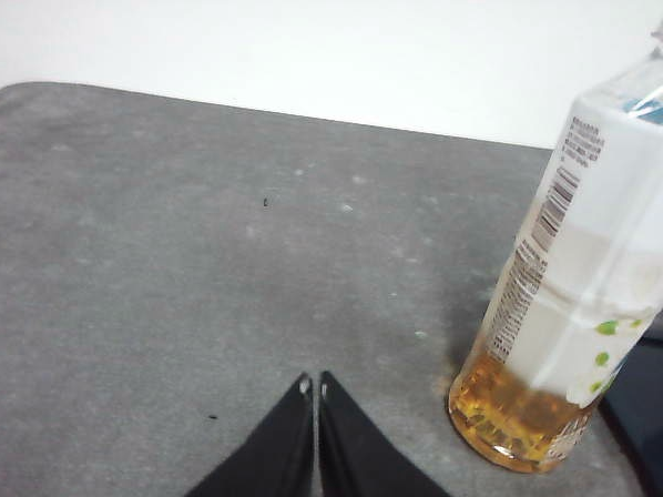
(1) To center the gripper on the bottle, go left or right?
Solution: right
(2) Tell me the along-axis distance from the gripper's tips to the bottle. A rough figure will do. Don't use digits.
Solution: seventy-five millimetres
